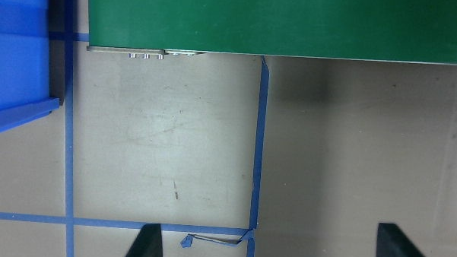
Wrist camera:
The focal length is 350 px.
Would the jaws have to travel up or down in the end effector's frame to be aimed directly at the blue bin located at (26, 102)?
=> Move up.
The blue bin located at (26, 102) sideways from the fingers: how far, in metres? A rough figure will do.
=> 0.25 m to the left or so.
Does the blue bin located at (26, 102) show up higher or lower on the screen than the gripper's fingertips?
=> In the image, the blue bin located at (26, 102) appears higher than the gripper's fingertips.
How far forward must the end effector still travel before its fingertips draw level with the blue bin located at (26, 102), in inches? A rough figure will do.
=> About 9 in.
